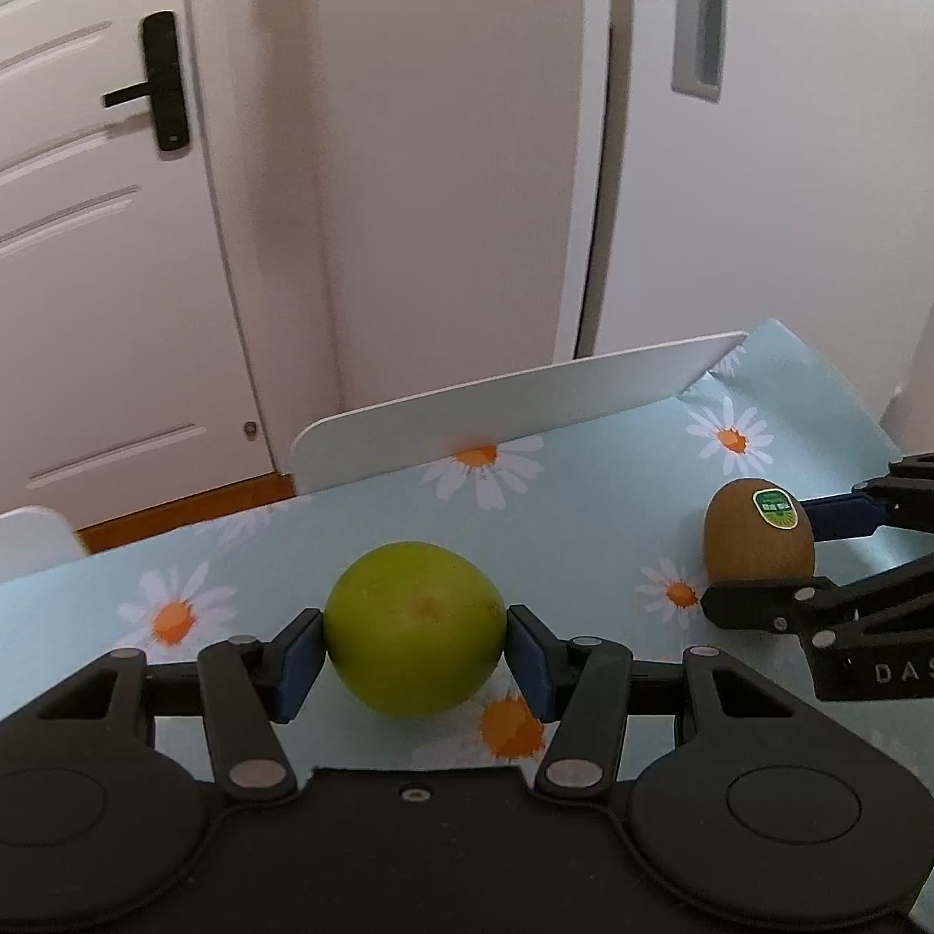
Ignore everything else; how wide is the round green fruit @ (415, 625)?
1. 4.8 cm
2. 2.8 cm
1
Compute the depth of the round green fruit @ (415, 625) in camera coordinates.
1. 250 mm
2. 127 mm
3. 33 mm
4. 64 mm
2
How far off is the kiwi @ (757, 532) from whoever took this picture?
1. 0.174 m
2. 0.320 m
1
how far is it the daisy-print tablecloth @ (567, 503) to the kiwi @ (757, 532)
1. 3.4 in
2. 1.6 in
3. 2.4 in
1
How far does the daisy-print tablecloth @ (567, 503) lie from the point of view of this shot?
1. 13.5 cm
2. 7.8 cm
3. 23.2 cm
3
